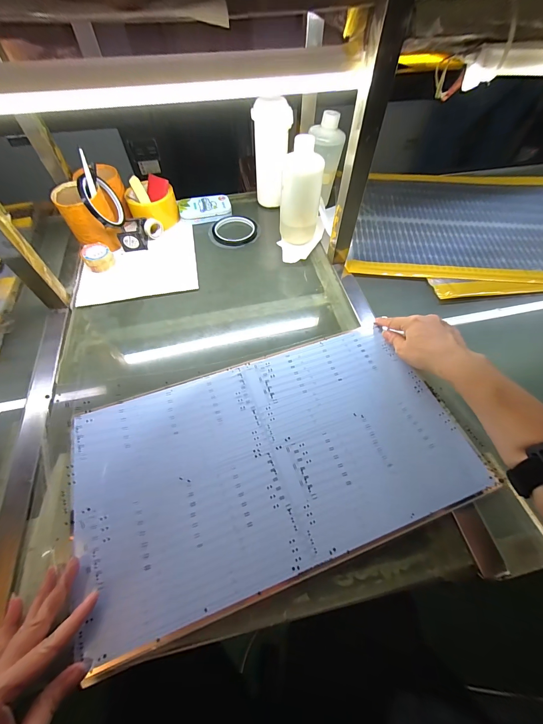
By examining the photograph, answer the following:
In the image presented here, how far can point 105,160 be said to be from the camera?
1227 millimetres

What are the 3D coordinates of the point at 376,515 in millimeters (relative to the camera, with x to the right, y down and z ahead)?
(117, 172, 318)

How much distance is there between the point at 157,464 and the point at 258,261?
393mm

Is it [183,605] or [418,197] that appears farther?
[418,197]

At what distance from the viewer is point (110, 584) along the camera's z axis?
0.291m

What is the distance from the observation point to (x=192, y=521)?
1.046 feet

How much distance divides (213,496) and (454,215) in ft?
2.479

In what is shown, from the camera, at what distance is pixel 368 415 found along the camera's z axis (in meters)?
0.379

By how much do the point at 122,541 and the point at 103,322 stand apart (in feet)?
1.106

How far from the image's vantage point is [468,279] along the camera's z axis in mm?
524

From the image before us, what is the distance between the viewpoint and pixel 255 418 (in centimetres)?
38.1

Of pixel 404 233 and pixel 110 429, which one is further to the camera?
pixel 404 233

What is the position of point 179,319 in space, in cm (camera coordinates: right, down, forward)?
(-15.5, -7.2, 47.8)

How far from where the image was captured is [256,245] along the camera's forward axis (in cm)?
57.3

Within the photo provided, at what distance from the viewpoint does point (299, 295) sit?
20.14 inches

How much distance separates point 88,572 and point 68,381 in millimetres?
251

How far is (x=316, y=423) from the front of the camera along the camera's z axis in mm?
376

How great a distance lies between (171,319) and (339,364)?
11.23 inches

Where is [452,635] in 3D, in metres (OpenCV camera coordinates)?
(0.269, 0.406, 0.422)

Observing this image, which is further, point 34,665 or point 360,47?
point 360,47

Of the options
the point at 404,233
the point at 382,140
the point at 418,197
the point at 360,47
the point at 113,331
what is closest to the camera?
the point at 360,47

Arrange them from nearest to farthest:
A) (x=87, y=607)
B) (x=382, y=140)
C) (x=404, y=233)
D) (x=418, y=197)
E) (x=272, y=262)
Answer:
(x=87, y=607), (x=272, y=262), (x=404, y=233), (x=418, y=197), (x=382, y=140)

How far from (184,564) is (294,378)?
0.835 feet
